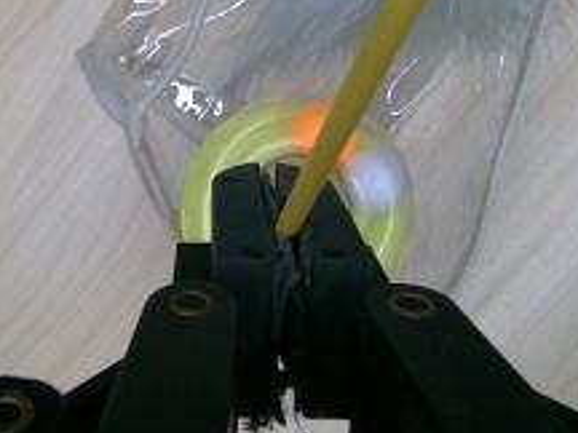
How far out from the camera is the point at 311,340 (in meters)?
0.087

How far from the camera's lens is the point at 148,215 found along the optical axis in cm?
39.8

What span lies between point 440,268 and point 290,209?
0.313 m

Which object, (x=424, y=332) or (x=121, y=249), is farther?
(x=121, y=249)

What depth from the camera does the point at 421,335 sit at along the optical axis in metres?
0.071

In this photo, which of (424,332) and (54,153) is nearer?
(424,332)

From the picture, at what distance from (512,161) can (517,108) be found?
34mm

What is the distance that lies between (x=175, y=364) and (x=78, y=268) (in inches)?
14.50

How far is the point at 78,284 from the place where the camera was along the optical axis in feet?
1.328

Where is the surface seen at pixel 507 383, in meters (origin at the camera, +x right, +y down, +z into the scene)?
(0.022, 0.017, 0.063)

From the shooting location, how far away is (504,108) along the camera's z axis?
0.384 meters

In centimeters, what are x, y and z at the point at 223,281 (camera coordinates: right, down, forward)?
(-1.0, 1.0, 8.7)

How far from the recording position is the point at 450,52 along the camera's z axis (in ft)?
1.252

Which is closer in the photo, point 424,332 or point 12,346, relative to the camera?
point 424,332

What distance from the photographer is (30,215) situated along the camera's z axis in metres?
0.402

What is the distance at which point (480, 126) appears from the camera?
15.16 inches

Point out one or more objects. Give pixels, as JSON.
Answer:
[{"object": "wand", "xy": [378, 38]}, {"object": "disc", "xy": [239, 148]}]

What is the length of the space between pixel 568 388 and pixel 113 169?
12.99 inches
